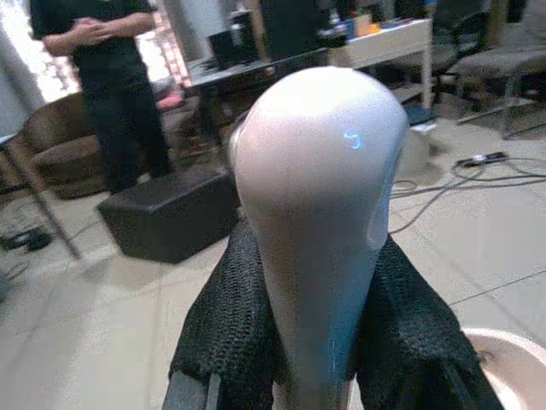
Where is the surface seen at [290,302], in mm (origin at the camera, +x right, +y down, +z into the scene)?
(2, 16, 58)

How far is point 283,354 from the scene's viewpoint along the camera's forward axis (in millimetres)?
66

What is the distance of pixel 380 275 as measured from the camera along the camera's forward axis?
65 millimetres

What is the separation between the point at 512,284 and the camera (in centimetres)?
97.4

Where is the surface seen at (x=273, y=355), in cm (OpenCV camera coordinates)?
(0.0, 2.7, 6.2)

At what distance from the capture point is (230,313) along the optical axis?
5.8 cm

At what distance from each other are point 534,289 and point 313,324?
1158 millimetres

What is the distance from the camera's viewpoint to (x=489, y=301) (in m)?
0.948

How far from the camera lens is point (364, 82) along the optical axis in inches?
2.50

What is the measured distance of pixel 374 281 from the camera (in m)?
0.065

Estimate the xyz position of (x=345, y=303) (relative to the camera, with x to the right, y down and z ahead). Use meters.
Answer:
(0.012, 0.016, 0.057)

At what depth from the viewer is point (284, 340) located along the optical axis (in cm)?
6.4

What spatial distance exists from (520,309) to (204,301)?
43.69 inches

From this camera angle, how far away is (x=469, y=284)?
100.2 centimetres

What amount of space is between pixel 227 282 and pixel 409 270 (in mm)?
35

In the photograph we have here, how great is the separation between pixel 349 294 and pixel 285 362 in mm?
22
